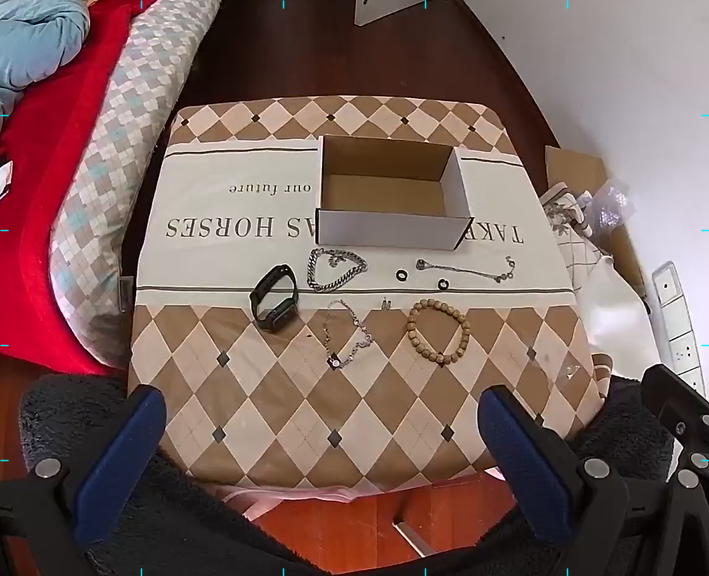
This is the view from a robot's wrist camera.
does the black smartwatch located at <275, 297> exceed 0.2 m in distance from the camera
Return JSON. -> {"answer": true}
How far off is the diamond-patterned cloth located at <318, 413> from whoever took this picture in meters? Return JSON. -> {"answer_m": 0.374}
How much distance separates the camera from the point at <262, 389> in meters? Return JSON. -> {"answer_m": 0.379}
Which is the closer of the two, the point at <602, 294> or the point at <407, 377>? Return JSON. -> {"answer": "point at <407, 377>"}
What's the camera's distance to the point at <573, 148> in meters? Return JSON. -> {"answer_m": 1.077}
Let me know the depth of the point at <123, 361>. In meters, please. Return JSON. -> {"answer_m": 0.535}
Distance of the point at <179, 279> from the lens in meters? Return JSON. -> {"answer_m": 0.420}
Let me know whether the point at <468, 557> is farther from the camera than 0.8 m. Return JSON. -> {"answer": false}
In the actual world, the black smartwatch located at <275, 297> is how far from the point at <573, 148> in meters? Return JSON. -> {"answer_m": 1.170}
